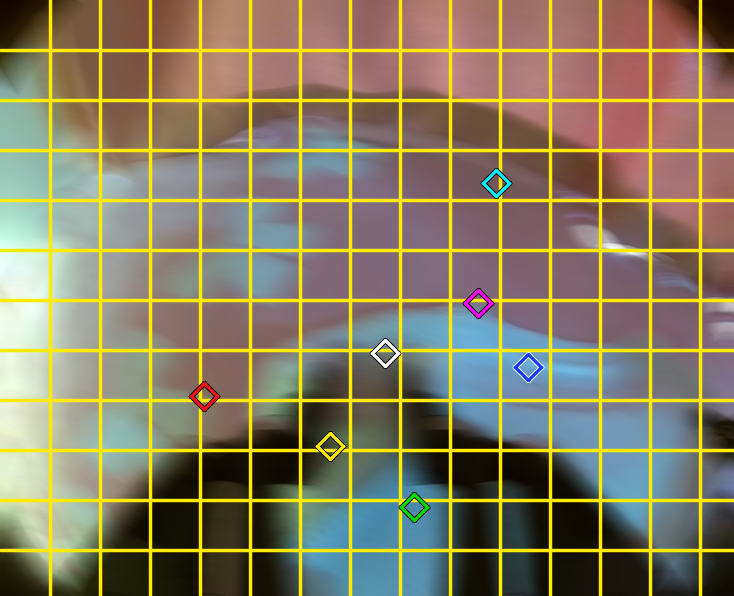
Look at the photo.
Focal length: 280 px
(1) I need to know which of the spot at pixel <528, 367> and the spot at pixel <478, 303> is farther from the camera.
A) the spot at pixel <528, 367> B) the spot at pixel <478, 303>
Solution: B
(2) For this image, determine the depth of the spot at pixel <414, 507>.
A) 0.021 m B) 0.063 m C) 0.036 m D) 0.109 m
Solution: D
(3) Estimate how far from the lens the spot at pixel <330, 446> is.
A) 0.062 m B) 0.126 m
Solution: B
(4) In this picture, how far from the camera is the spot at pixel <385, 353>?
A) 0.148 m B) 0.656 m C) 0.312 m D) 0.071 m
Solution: A
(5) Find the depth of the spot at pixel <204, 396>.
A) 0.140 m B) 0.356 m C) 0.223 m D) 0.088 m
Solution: A
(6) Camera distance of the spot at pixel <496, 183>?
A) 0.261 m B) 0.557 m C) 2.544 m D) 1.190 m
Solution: A
